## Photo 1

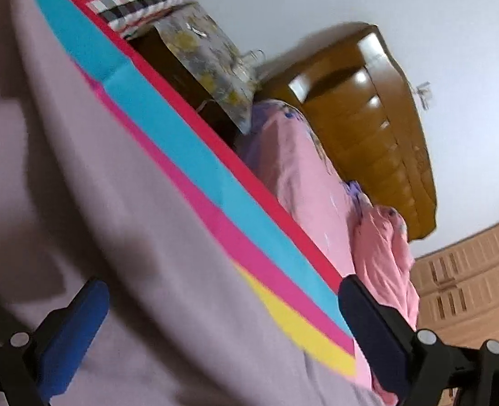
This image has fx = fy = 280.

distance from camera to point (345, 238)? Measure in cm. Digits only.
113.5
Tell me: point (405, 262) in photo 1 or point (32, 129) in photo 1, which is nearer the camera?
point (32, 129) in photo 1
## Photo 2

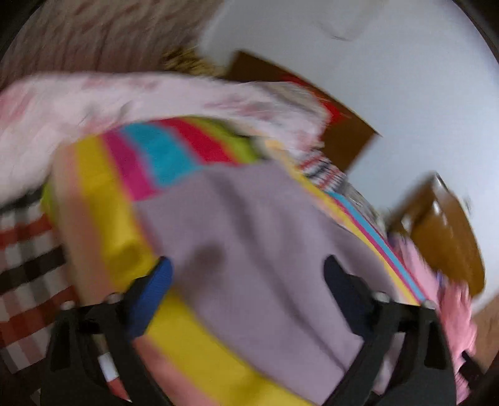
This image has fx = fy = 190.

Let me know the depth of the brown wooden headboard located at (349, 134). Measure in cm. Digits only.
129.6
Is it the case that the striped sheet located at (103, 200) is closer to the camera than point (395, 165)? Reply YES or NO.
YES.
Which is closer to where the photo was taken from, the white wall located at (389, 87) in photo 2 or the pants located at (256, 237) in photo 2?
pants
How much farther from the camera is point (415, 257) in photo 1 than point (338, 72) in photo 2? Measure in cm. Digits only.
145.4
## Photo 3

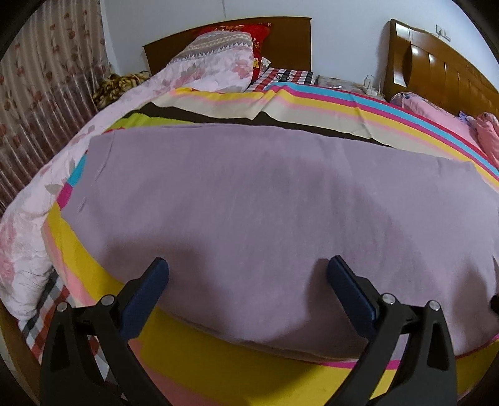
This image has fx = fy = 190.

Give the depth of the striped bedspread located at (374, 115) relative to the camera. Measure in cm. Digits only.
28.0
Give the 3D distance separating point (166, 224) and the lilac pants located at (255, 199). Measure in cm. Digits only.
7.4
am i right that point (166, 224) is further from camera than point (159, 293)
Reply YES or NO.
YES.
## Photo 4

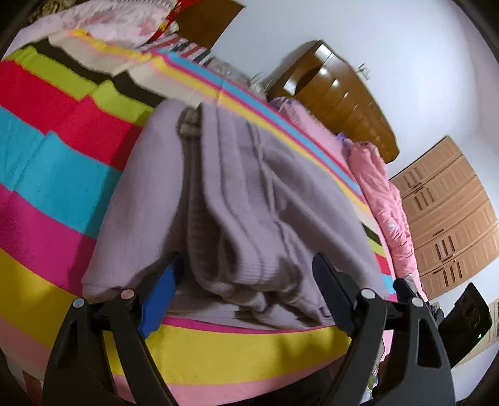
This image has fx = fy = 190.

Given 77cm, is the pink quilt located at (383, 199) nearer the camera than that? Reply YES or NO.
NO.
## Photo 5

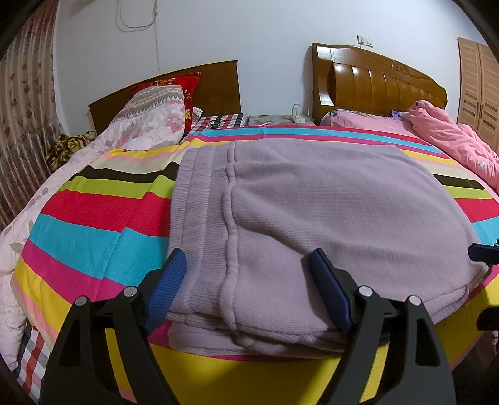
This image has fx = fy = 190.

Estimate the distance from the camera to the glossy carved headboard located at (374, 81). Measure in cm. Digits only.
109.5
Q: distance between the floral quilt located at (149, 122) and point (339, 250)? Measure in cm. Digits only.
117.0
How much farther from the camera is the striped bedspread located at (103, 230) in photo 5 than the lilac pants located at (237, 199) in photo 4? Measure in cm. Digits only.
5.9
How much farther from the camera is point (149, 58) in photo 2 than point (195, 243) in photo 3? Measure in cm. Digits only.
103.3
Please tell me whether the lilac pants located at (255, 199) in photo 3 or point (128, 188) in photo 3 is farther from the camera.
point (128, 188) in photo 3
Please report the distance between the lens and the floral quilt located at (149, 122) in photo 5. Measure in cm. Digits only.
94.6
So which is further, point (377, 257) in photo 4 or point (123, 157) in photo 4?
point (377, 257) in photo 4
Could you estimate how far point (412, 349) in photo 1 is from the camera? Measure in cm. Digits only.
6.5
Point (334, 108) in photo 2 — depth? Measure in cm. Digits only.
121.6
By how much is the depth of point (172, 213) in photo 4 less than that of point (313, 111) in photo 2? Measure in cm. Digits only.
92.3
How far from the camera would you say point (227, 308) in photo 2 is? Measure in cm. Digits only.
14.8
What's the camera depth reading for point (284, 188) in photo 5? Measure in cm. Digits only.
13.9
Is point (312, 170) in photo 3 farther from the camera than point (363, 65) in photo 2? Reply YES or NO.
NO.
